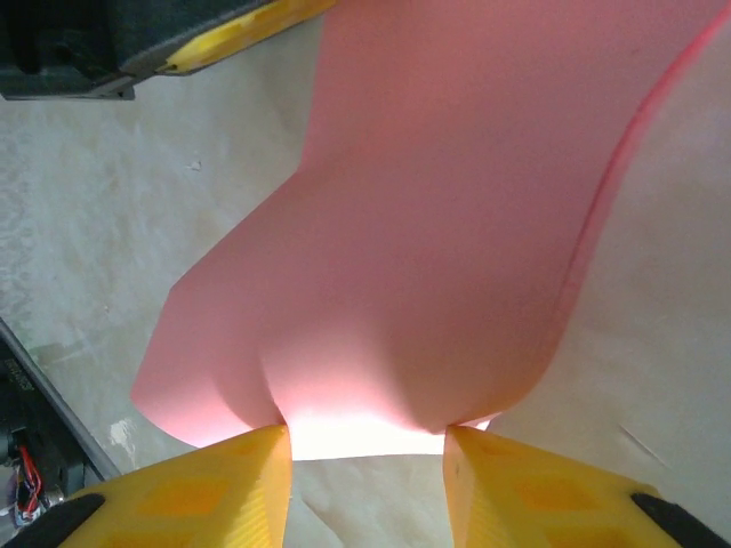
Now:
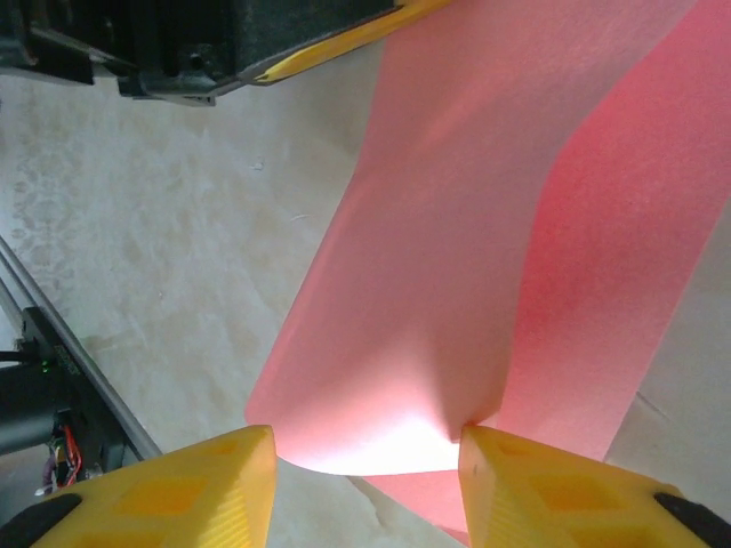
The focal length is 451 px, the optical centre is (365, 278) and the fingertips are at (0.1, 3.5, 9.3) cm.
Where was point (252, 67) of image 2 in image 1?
[137, 59]
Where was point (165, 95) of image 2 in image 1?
[36, 96]
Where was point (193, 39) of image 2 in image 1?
[54, 24]
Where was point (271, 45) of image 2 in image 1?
[155, 30]
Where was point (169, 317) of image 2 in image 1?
[117, 331]
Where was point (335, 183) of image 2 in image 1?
[277, 182]
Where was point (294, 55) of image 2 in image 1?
[195, 40]
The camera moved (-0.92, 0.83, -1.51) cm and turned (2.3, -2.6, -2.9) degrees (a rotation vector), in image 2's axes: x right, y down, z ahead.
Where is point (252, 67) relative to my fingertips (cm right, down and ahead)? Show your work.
In image 1: (137, 59)
Lens distortion: small
With the camera's turn undone = (137, 59) rotated by (-2.3, 2.6, 2.9) degrees = (176, 75)
Shift in x = 176 - 252 = -76 px
Pixels from centre = 176 - 365 = -189 px
Depth = (focal length · move right - pixels from centre · move ahead) / shift = (451 · (-0.92) - (-189) · (-1.51)) / (-76) = (-414.92 - 285.39) / (-76) = -700.31 / (-76) = 9.2 cm
Right of the camera = (x - centre x) · depth / focal length = (252 - 365) · 9.2 / 451 = -2.3 cm
Down from the camera = (y - centre y) · depth / focal length = (67 - 278) · 9.2 / 451 = -4.3 cm
From the fingertips = (right, down, depth) - fingertips = (-2.3, -4.3, 9.2) - (0.1, 3.5, 9.3) = (-2.4, -7.8, -0.1) cm
If I closed now, would that point be between the fingertips? no
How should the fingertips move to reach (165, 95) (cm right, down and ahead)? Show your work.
In image 1: (36, 96)
Lens distortion: small
With the camera's turn undone = (36, 96) rotated by (-2.3, 2.6, 2.9) degrees = (80, 107)
Shift in x = 80 - 165 = -85 px
Pixels from centre = 80 - 365 = -285 px
Depth = (focal length · move right - pixels from centre · move ahead) / shift = (451 · (-0.92) - (-285) · (-1.51)) / (-85) = (-414.92 - 430.35) / (-85) = -845.27 / (-85) = 9.9 cm
Right of the camera = (x - centre x) · depth / focal length = (165 - 365) · 9.9 / 451 = -4.4 cm
Down from the camera = (y - centre y) · depth / focal length = (95 - 278) · 9.9 / 451 = -4.0 cm
From the fingertips = (right, down, depth) - fingertips = (-4.4, -4.0, 9.9) - (0.1, 3.5, 9.3) = (-4.5, -7.5, 0.6) cm
If I closed now, would that point be between the fingertips? no
